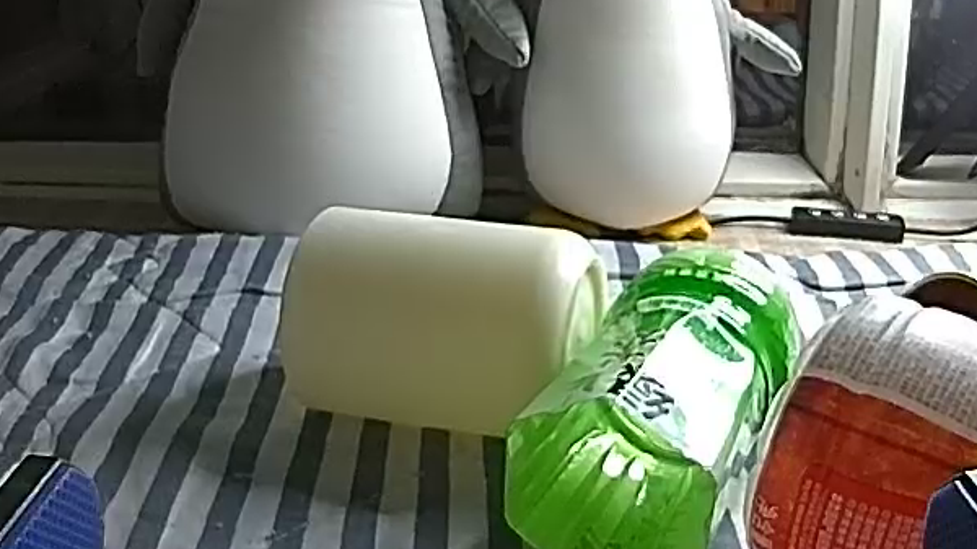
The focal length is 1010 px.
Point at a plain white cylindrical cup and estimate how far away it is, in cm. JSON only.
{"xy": [414, 321], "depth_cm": 31.8}
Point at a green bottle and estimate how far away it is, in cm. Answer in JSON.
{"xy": [622, 460], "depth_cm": 24.3}
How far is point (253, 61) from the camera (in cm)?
49.8
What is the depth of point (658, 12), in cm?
52.2
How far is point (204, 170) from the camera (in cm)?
51.2
